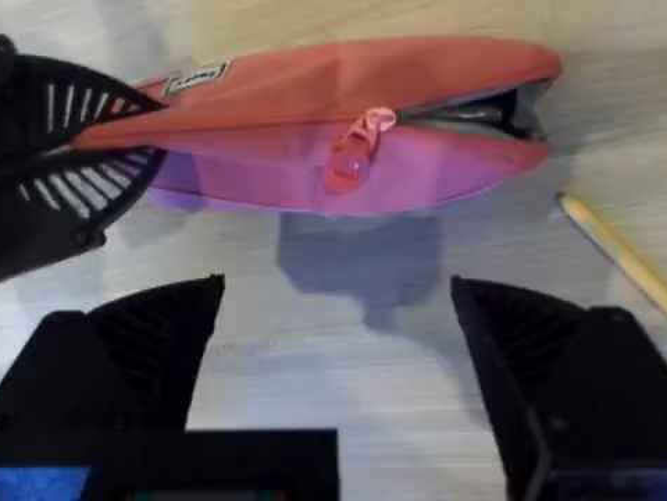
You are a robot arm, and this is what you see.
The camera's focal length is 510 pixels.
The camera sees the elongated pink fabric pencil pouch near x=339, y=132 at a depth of 21 centimeters.
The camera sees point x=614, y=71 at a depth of 26 centimeters.
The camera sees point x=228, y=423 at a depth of 36 centimeters.
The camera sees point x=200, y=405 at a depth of 36 centimeters.
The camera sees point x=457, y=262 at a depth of 30 centimeters.
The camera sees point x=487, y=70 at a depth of 21 centimeters.
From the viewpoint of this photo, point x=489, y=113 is 22 centimeters away.
